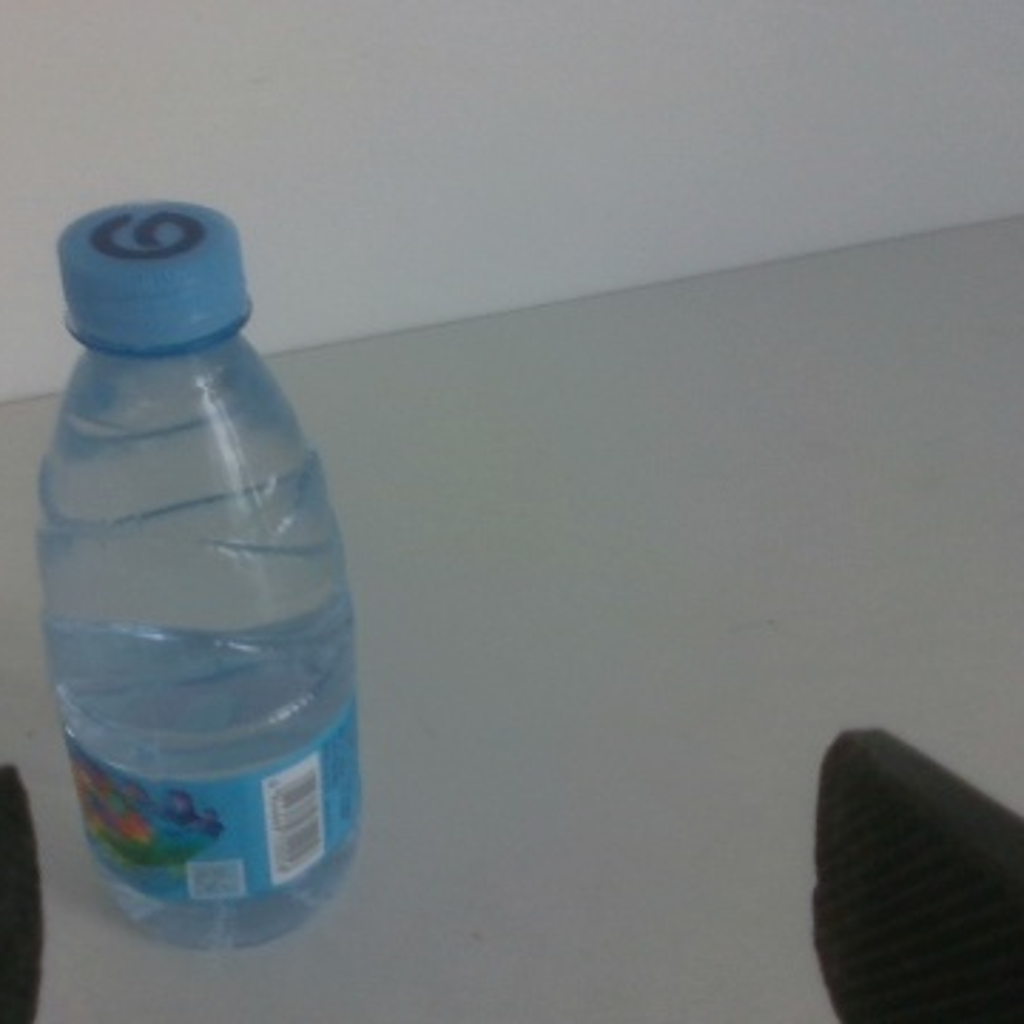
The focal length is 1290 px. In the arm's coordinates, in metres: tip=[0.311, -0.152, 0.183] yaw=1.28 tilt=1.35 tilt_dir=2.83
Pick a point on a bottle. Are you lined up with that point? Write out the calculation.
Bottle: at (197, 595)
Where the gripper would land if lowered vertically: below the image
Gap right in the image ≈ -0.038 m
Gap up in the image ≈ 0.117 m
Image right, in the arm's axes = (cos(yaw), sin(yaw)) = (cos(1.28), sin(1.28)) = (0.287, 0.958)
Image up, in the arm's axes = (-sin(yaw), cos(yaw)) = (-0.958, 0.287)
Move = gap right × image right + gap up × image up = -0.038 × (0.287, 0.958) + 0.117 × (-0.958, 0.287) = (-0.123, -0.003) m
Target = tip + move = (0.311, -0.152) + (-0.123, -0.003) = (0.188, -0.155) m
Distance to move = √((-0.123)² + (-0.003)²) = 0.123 m
Lined up (within 0.02 m)? 0.123 ≥ 0.02, so no
